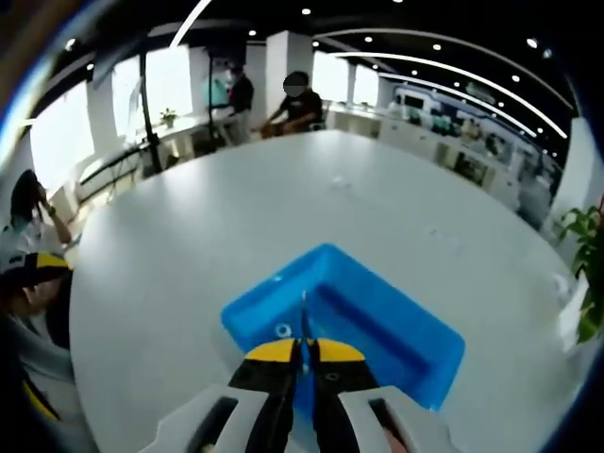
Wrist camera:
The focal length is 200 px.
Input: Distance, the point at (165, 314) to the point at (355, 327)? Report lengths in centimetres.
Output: 20.8 cm
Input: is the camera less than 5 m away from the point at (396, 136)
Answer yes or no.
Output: yes
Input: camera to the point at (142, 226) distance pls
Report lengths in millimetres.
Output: 297 mm
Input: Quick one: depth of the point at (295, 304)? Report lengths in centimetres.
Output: 19.8 cm
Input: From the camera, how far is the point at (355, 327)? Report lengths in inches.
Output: 7.1 in
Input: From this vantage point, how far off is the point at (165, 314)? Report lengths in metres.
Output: 0.177 m
